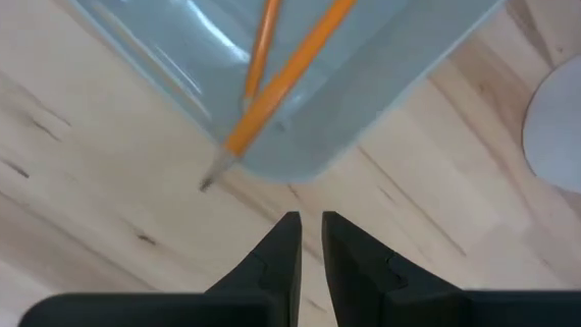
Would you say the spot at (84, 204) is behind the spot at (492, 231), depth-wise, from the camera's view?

No

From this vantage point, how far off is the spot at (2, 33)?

Approx. 16 cm

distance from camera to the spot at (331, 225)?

Approx. 9 cm

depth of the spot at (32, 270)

Approx. 18 cm

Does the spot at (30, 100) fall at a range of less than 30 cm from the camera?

Yes

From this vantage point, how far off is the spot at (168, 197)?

Approx. 19 cm

